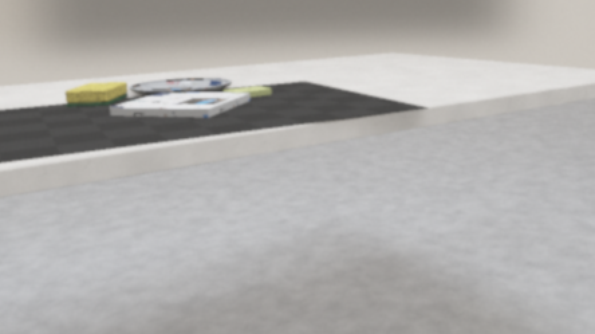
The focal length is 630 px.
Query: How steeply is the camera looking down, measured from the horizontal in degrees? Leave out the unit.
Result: 15
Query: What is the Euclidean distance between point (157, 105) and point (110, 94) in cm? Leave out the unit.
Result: 14.0
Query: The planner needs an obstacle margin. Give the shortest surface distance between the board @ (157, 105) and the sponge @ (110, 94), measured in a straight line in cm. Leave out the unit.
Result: 5.7
